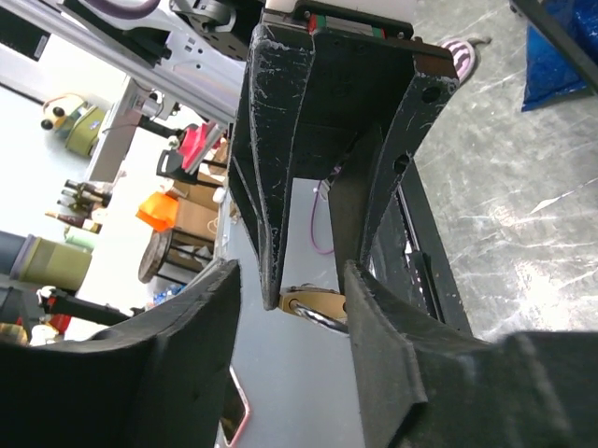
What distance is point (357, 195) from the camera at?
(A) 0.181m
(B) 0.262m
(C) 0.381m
A
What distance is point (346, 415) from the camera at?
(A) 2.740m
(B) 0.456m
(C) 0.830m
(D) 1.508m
B
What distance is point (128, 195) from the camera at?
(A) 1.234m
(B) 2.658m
B
